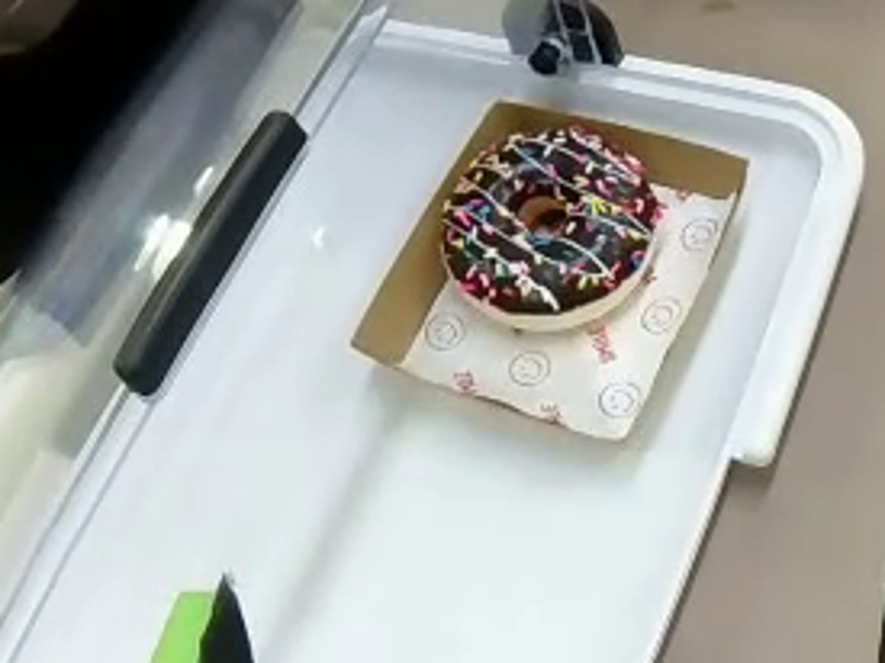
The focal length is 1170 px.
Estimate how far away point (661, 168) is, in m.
0.518
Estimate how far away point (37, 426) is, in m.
0.334
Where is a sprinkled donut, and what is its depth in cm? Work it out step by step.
Pixel: (551, 217)
Endpoints: (445, 226), (654, 226)
Apparent size = 654 - 445 = 209 px
Real size: about 9.0 cm
Distance = focal length * real size / apparent size = 1170 * 9.0 / 209 = 50.4 cm
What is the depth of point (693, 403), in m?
0.467
